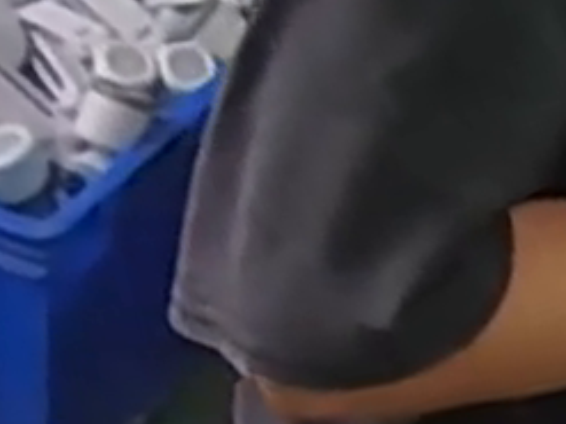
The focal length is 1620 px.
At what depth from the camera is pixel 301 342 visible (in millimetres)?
549

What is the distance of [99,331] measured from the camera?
1590mm

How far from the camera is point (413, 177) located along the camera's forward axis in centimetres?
52.8

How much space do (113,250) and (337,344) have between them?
98.7cm

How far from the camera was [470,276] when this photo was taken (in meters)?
0.546

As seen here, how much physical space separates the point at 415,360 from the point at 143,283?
1000 mm

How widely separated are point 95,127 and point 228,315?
862mm

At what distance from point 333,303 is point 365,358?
2.7cm

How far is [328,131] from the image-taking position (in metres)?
0.525

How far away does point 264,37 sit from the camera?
54.6cm

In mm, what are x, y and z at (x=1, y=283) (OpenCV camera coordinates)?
(-232, 58, 1347)

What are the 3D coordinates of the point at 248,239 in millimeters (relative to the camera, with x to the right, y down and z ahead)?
(-12, 10, 568)

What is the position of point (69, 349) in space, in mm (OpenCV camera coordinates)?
(-210, 135, 1617)

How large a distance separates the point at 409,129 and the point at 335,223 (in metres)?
0.040

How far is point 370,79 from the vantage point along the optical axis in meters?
0.511

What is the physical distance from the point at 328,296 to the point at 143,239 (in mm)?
974

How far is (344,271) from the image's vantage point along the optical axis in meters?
0.535

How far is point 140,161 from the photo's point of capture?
1.430 meters
